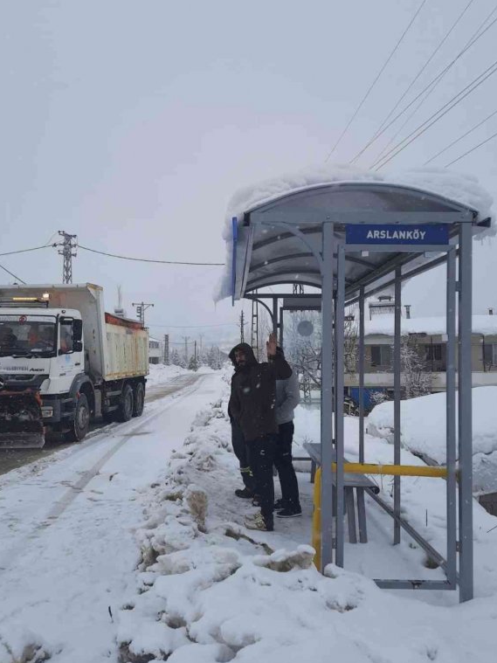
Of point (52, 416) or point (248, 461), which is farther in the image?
point (52, 416)

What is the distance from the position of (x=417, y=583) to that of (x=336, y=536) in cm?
61

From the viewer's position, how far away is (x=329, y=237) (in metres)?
3.68

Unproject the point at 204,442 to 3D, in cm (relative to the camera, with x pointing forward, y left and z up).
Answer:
(817, 71, -179)

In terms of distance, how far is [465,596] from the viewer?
11.6ft

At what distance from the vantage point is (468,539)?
355 centimetres

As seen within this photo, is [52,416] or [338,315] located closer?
[338,315]

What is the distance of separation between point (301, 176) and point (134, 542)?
3.35 meters

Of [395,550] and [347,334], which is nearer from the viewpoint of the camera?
[395,550]

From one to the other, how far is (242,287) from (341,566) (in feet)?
10.7

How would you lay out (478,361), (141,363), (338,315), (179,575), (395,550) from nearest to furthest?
1. (179,575)
2. (338,315)
3. (395,550)
4. (141,363)
5. (478,361)

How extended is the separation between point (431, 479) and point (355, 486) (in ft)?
11.4

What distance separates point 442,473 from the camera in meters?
3.69

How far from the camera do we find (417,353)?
111 feet

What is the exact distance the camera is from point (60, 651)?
279cm

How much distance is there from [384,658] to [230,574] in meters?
1.09

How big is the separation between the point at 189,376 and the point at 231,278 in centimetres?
4377

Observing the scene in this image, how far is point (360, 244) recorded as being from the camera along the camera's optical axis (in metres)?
3.67

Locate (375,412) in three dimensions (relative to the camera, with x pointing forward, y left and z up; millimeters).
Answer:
(10732, -2651, -1701)

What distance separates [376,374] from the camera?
107ft

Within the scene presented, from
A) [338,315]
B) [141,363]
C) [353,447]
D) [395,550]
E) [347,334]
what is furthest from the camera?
[347,334]

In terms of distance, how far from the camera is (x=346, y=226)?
3.70 meters

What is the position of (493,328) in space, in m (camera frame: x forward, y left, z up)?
(31.40, -14.88, 0.17)
